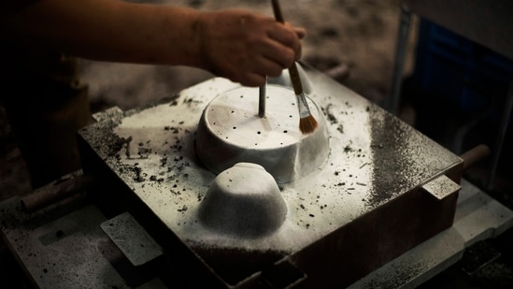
- larger object among the industrial machine part at <318, 204> and the dome-shaped sand mold at <261, 135>?
A) the industrial machine part
B) the dome-shaped sand mold
- A) the industrial machine part
